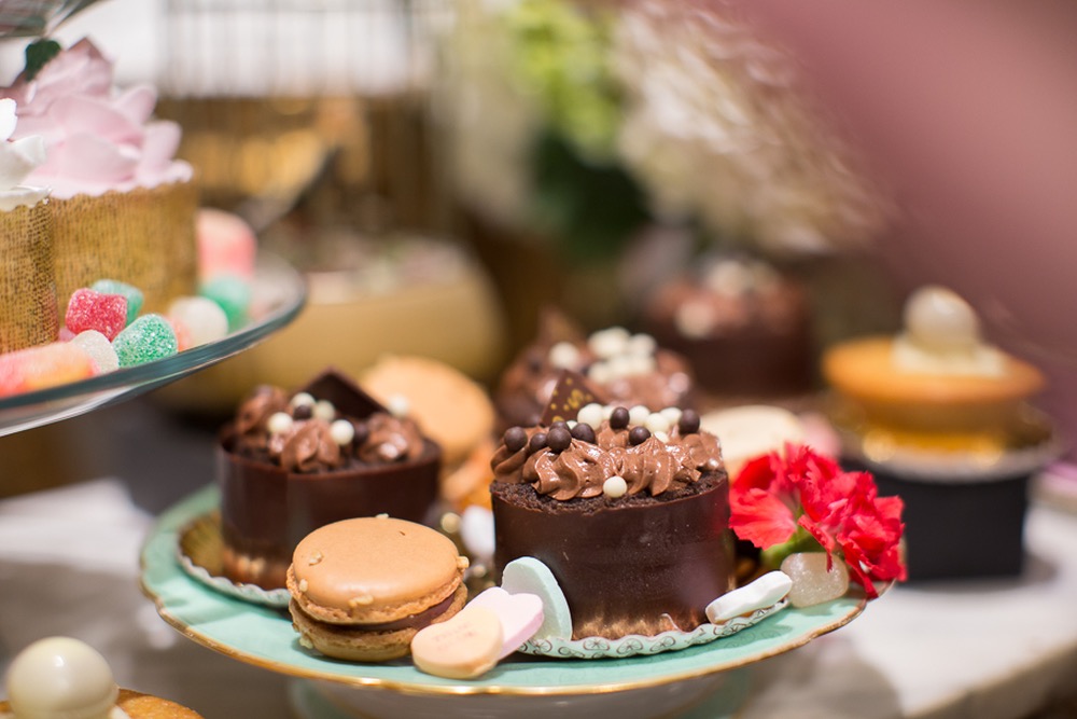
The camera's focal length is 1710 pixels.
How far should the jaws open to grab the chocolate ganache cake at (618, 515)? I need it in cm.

5.5 cm.

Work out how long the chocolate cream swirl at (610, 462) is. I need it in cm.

5.7 cm.

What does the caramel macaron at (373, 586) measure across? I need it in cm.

4.4 cm.

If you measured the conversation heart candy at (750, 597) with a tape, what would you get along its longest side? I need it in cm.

2.3 cm.

